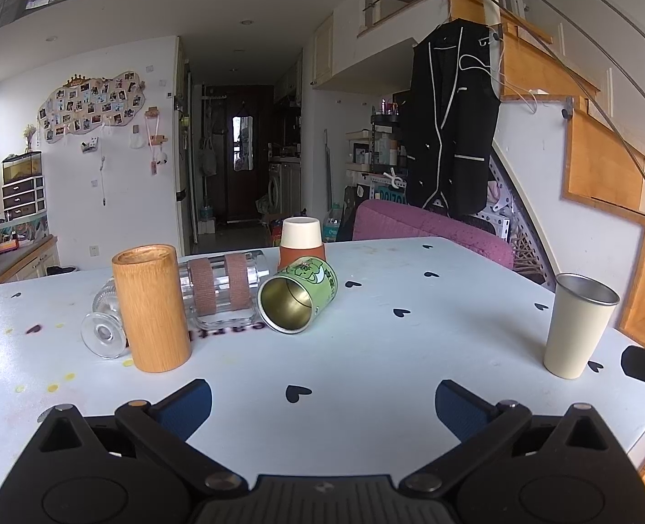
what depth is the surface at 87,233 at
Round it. 217 centimetres
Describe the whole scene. A black gripper is open in front of a white table decorated with dark hearts, which holds a wooden cup, clear glassware, a tipped green tin and other cups. Behind it are a purple seat, a dark jacket hanging by a wooden staircase, and a hallway leading to a dark door. A cluster of photos hangs on the white wall at the left.
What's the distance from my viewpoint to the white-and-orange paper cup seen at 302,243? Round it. 50 centimetres
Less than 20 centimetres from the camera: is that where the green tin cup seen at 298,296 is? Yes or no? No
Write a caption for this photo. An open gripper faces a white table with several cups and glassware in a home interior.
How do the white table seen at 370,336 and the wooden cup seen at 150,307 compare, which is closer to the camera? The wooden cup
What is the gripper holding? Nothing
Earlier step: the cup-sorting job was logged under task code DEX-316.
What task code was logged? DEX-316
